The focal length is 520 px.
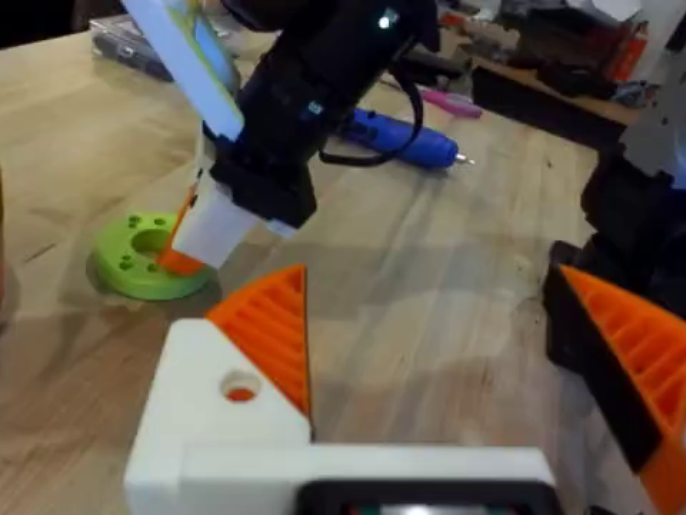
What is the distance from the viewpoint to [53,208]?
418 millimetres

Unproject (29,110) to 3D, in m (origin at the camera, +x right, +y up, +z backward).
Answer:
(-0.332, 0.155, -0.530)

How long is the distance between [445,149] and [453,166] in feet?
0.205

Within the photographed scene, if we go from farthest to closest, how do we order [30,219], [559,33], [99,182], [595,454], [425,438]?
[559,33] > [99,182] > [30,219] > [595,454] > [425,438]

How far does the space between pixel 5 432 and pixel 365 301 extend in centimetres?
26.7

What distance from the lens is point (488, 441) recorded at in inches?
13.95

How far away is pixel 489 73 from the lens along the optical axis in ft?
6.309

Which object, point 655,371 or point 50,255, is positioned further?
point 50,255

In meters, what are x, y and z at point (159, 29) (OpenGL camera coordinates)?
(-0.085, 0.106, -0.237)

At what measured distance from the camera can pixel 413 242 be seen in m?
0.528

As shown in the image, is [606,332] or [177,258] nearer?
[606,332]

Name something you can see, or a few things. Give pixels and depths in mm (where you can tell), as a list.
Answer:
- disc (145, 258): 371 mm
- screwdriver (402, 139)

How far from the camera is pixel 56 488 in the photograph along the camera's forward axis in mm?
249

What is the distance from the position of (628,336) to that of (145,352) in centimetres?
28.1

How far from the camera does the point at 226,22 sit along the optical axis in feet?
2.807

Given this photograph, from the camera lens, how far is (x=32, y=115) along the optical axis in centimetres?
52.3

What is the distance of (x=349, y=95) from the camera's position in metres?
0.269

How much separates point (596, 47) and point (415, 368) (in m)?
1.971
